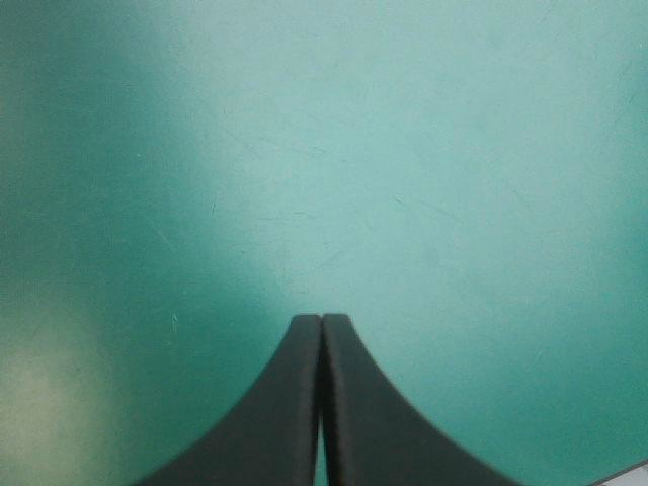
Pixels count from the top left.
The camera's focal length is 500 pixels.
Question: In this picture, how far from the camera is the point at (307, 340)? I need it in centimeters.
Answer: 10.0

Question: Find the distance between the point at (593, 419) and the point at (157, 317). I need it in centimeters.
Answer: 26.3

Question: What's the distance from my viewpoint to the point at (157, 317)? I need it in centimeters.
Answer: 28.0

